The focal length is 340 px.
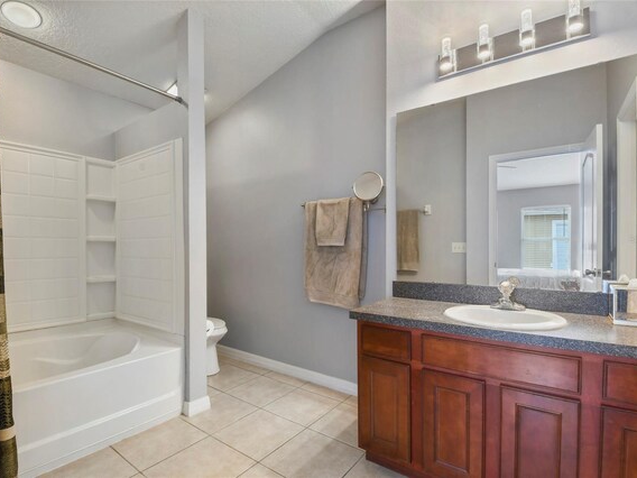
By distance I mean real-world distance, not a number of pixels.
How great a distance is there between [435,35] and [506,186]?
1056mm

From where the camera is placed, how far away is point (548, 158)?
1776 millimetres

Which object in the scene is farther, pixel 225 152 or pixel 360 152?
pixel 225 152

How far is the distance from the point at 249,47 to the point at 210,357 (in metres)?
2.66

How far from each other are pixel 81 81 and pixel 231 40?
4.41ft

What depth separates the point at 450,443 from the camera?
153cm

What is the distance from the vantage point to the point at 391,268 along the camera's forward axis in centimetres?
226

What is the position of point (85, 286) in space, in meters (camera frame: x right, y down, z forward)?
(-1.97, 0.40, 2.81)

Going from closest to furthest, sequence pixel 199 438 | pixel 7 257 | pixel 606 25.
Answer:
pixel 606 25 < pixel 199 438 < pixel 7 257

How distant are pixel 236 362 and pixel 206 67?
2.73 m

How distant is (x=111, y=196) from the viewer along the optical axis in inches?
116

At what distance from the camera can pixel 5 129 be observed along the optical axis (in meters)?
2.42

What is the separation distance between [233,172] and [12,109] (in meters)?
1.74

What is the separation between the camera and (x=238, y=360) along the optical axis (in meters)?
3.38

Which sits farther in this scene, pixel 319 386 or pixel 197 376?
pixel 319 386

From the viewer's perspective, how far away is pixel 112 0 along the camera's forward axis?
2.06 meters

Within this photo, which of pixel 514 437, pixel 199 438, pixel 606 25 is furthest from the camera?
pixel 199 438

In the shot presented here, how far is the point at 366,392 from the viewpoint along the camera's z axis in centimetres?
176

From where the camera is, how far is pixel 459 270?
79.9 inches

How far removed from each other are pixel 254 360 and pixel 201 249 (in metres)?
1.45

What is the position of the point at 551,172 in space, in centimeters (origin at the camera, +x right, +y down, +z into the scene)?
(120, -34, 178)

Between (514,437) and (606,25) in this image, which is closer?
(514,437)

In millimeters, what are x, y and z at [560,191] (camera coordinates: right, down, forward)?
(1212, -239, 1727)
